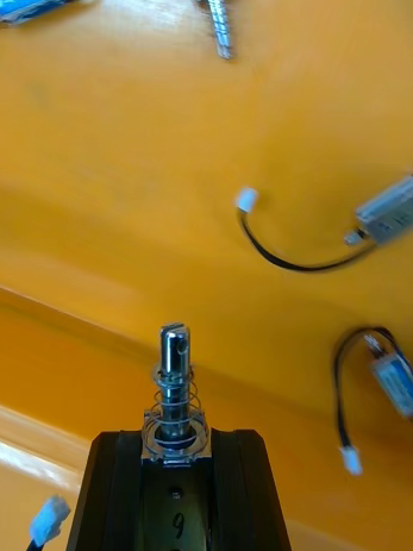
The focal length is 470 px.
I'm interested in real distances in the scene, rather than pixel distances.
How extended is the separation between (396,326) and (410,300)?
14mm

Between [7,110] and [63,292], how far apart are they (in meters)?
0.090

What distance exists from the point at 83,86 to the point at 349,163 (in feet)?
0.387

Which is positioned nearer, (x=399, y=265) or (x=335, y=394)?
(x=399, y=265)

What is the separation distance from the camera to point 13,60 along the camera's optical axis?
0.625 feet

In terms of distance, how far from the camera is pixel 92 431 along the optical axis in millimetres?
185

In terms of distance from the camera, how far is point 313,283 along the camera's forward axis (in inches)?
8.53

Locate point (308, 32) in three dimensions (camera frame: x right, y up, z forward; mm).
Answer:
(41, 96, 177)

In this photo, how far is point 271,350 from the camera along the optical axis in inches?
9.11

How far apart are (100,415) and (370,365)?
0.126 metres

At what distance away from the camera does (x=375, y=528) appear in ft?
0.643

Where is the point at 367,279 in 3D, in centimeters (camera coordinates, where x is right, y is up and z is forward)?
(7.1, -0.1, 21.3)

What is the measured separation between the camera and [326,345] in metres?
0.228

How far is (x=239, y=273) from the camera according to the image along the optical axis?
0.716 ft

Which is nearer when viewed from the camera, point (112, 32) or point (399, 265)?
point (112, 32)

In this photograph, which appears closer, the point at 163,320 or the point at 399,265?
the point at 399,265

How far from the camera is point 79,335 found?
0.229 meters

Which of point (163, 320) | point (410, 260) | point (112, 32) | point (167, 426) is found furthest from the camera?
point (163, 320)

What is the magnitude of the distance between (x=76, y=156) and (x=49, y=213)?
3.1 centimetres

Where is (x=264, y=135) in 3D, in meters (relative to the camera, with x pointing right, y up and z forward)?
(0.025, 0.059, 0.193)

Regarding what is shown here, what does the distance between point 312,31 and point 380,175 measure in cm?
6.5

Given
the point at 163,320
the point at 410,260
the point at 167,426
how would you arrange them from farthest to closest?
the point at 163,320 → the point at 410,260 → the point at 167,426

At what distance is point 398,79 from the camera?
18.0 cm
